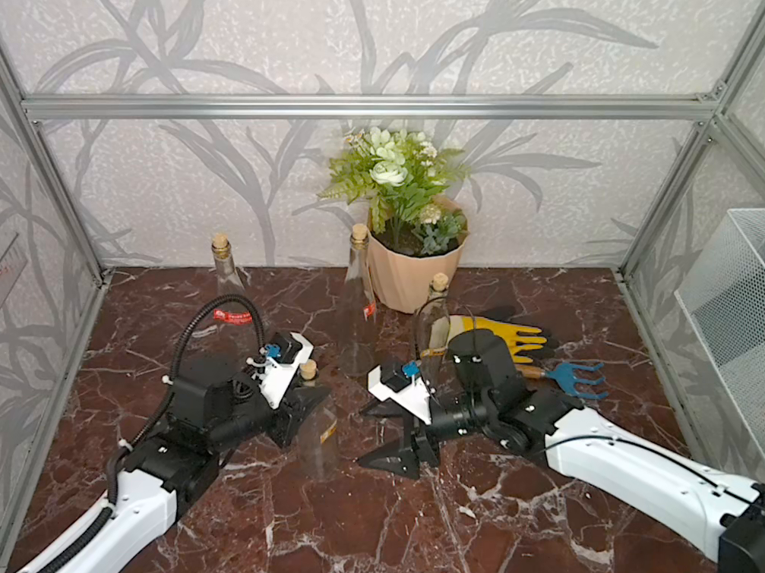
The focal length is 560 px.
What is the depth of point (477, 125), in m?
1.026
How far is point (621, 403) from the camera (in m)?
1.020
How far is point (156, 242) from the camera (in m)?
1.216
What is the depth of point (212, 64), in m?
0.924
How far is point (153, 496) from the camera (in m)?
0.545
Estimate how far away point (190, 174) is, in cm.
109.1
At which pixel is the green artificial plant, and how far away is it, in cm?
(405, 179), 96.3 cm
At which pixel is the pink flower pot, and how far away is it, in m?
(401, 281), 1.057 m
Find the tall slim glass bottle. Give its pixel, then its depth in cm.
(357, 313), 95.0 cm
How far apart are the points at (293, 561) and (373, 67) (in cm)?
80.6
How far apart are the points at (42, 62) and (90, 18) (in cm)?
12.1
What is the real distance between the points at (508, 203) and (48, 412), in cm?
100.1
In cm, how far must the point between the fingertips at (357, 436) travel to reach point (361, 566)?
23.0
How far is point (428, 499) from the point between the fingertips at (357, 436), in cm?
23.9
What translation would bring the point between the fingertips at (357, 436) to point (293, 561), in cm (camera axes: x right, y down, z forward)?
-9.3, 21.0, 9.5
